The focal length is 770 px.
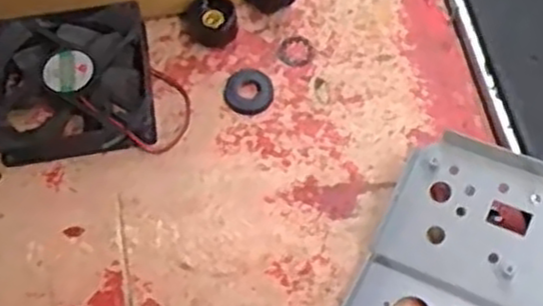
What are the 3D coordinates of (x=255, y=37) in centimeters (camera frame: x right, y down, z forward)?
(-1.1, -7.7, 51.6)

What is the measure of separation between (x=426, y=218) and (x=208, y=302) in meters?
0.131

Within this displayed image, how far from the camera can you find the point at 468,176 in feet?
1.419

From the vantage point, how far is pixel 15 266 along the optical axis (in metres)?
0.455

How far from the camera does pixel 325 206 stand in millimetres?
458

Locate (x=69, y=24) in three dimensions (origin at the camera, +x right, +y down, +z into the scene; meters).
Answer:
(-0.130, -0.083, 0.507)

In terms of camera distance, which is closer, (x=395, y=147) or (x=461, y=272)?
(x=461, y=272)

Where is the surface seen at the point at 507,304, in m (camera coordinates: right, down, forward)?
(0.127, 0.081, 0.408)

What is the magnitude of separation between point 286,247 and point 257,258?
18 millimetres

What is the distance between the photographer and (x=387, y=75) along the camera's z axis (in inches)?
19.48

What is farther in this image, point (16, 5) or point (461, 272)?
point (16, 5)

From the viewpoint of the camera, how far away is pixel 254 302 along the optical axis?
43.4 centimetres

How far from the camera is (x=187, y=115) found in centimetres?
48.9

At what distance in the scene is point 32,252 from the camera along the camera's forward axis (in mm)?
455

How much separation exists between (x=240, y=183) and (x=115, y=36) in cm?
12.4

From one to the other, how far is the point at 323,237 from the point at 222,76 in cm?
12.8

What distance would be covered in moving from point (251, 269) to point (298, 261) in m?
0.028

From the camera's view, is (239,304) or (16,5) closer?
(239,304)

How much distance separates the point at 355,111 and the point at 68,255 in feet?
0.631

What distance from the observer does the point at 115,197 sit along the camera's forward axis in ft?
1.525

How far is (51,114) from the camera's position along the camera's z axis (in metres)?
0.489
